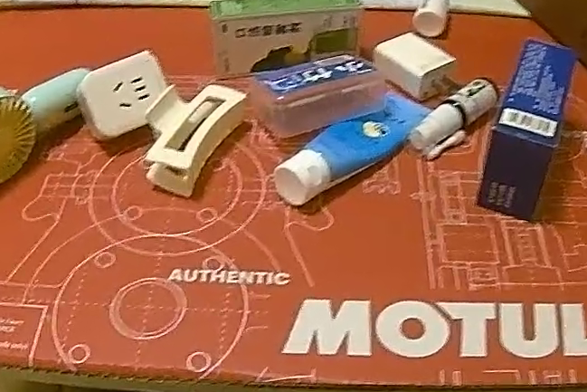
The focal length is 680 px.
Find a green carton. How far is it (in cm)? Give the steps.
Location: (288, 28)
Opposite edges: (211, 39), (360, 24)
Size in the image = √((360 − 211)² + (39 − 24)²) = 150 px
Real size ≈ 11.2 cm
Distance = focal length × real size / size in the image = 680 × 11.2 / 150 = 50.8 cm
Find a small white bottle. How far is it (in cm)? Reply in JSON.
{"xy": [432, 13], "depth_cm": 54.3}
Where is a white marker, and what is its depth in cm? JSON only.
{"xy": [455, 114], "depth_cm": 45.5}
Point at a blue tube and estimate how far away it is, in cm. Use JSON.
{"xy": [351, 150], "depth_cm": 42.9}
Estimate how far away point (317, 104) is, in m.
0.44
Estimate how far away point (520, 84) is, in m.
0.41
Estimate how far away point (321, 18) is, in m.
0.48
